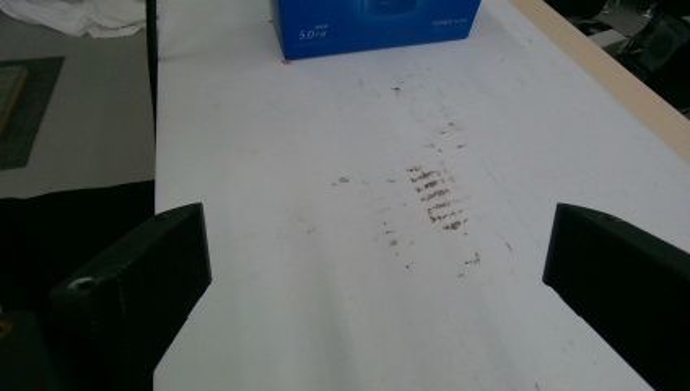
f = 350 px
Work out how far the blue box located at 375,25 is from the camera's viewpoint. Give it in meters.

0.413 metres from the camera.

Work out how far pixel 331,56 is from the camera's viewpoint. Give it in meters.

0.430 metres from the camera.

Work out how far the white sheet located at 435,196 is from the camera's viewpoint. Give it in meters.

0.315 metres from the camera.

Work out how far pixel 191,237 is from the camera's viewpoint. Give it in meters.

0.085 metres from the camera.

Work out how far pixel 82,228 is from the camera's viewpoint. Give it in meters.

0.404 metres from the camera.

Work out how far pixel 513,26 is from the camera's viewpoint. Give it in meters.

0.486 metres from the camera.

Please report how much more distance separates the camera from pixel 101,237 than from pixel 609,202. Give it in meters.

Approximately 0.080 metres.

